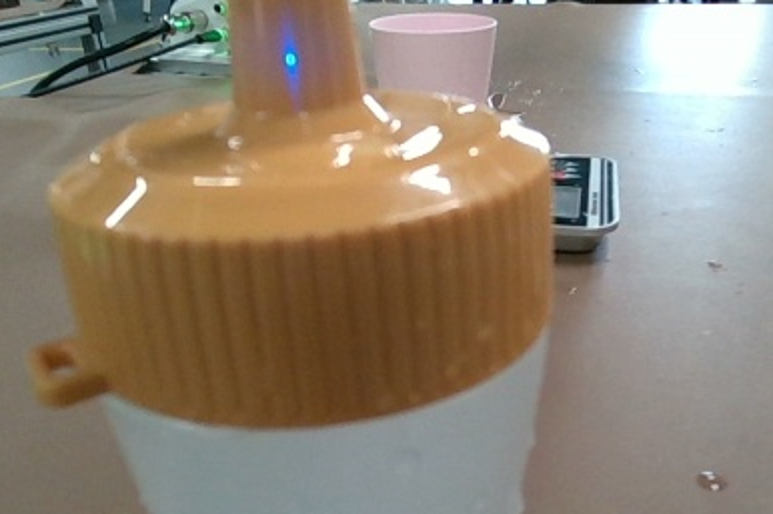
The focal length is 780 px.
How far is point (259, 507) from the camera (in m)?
0.091
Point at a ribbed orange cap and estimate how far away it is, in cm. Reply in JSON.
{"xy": [345, 271], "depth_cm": 7.9}
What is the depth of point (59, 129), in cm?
73.3
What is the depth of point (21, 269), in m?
0.455
